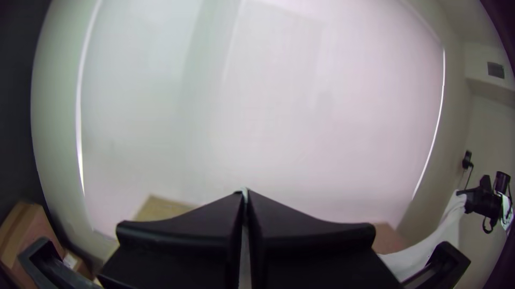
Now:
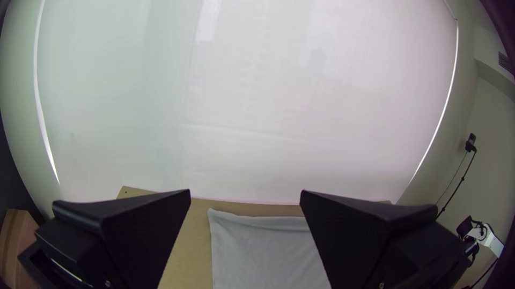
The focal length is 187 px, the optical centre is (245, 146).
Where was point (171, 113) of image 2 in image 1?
[205, 136]
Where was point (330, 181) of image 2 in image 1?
[331, 203]
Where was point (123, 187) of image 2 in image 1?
[150, 195]
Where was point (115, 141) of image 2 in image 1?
[153, 154]
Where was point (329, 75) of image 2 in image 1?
[326, 112]
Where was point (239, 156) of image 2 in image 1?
[255, 176]
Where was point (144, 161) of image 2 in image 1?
[176, 174]
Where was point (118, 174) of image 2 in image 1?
[149, 183]
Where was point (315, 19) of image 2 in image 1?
[314, 68]
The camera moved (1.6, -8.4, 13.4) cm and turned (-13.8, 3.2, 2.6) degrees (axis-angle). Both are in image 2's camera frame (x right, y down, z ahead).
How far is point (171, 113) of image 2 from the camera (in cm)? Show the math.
In image 1: (205, 136)
Lens distortion: too large to triangulate
Estimated depth ≈ 44.2 cm
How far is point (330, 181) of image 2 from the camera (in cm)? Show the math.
In image 1: (331, 203)
Lens distortion: too large to triangulate
Estimated depth ≈ 64.2 cm
